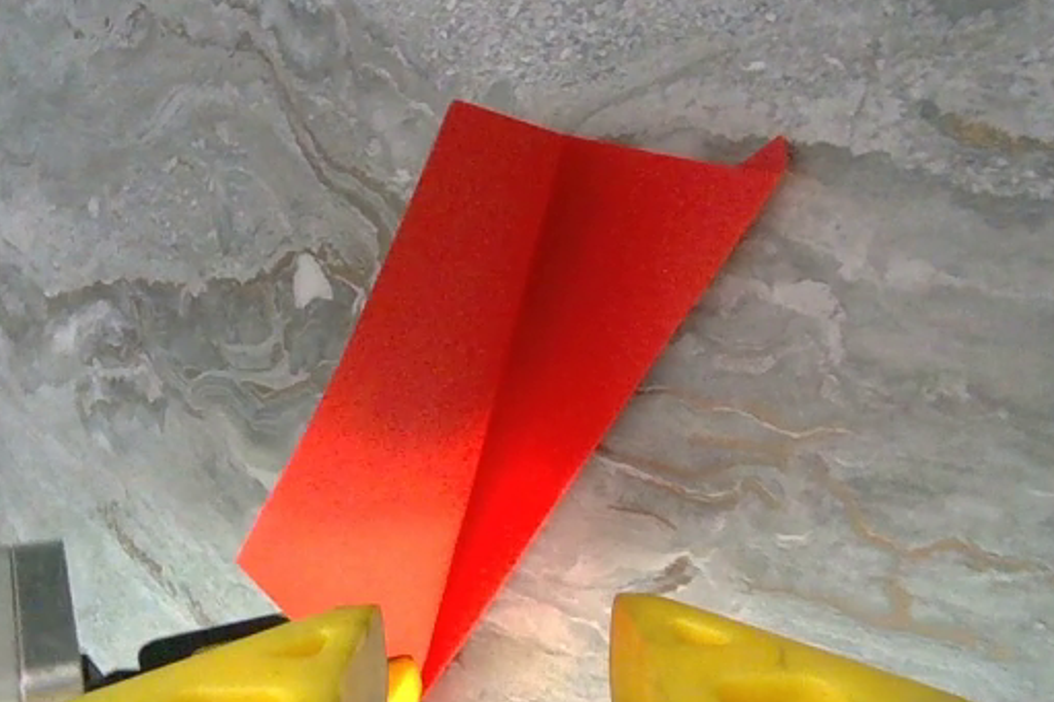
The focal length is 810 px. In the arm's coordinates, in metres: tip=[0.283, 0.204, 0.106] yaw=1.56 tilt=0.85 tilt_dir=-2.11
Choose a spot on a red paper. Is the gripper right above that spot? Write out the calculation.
Red paper: pixel (550, 260)
Going straight down, the gripper lands at: (822, 489)
Gap right in the picture ~ -0.058 m
Gap up in the picture ~ 0.047 m
Picture right, in the arm's axes = (cos(yaw), sin(yaw)) = (cos(1.56), sin(1.56)) = (0.011, 1.000)
Picture up, in the arm's axes = (-sin(yaw), cos(yaw)) = (-1.000, 0.011)
Move = gap right * picture right + gap up * picture up = -0.058 * (0.011, 1.000) + 0.047 * (-1.000, 0.011) = (-0.048, -0.057) m
Goal = tip + move = (0.283, 0.204) + (-0.048, -0.057) = (0.235, 0.147) m
Distance to move = sqrt((-0.048)**2 + (-0.057)**2) = 0.075 m
Lined up (within 0.02 m)? 0.075 >= 0.02, so no
